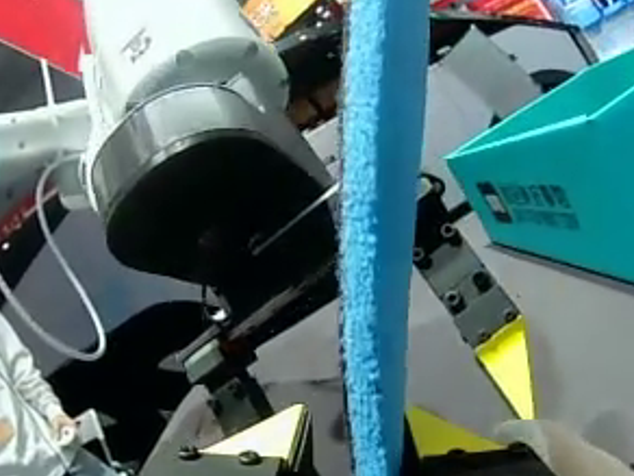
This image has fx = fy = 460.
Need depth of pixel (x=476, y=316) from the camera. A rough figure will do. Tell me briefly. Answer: 6 inches or so.
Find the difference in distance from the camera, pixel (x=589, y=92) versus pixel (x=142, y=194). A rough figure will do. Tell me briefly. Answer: 19 inches farther.
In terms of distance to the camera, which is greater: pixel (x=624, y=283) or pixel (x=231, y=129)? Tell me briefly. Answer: It would be pixel (x=624, y=283).
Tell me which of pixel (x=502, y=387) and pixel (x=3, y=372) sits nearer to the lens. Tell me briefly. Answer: Should be pixel (x=502, y=387).
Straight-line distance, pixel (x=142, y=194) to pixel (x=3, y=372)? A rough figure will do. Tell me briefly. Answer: Roughly 50 inches.
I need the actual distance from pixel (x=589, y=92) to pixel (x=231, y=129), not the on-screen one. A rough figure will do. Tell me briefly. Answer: About 27 inches, straight-line.
